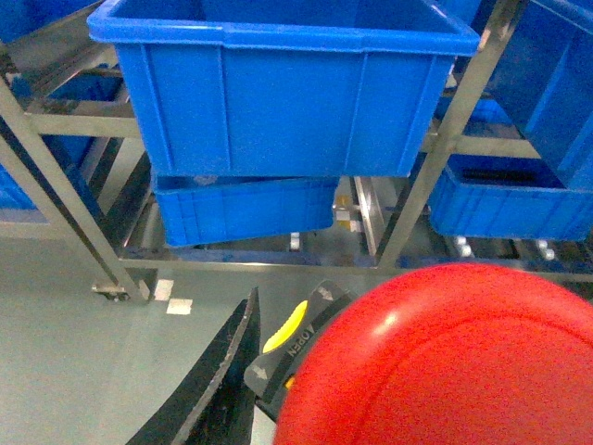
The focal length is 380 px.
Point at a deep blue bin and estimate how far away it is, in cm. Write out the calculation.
Position in the image: (232, 209)
Edge pixels: (161, 210), (332, 213)
Apparent size = √((332 − 161)² + (213 − 210)²) = 171 px
Actual size ≈ 39.8 cm
Distance from the camera = focal length × actual size / apparent size = 380 × 39.8 / 171 = 88.4 cm
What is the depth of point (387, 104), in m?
0.383
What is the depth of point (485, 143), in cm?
57.8
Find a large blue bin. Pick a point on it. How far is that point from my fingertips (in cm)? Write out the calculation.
Where the fingertips would meet: pixel (340, 317), depth ≈ 10.0 cm
Large blue bin: pixel (246, 87), depth ≈ 35.8 cm
Forward = object depth − fingertip depth = 35.8 − 10.0 = 25.8 cm
Right of the fingertips ≈ -6.8 cm
Down from the fingertips ≈ -16.2 cm
Distance = √(forward² + right² + down²) = √(25.8² + (-6.8)² + (-16.2)²) = 31.2 cm
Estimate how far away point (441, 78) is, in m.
0.369
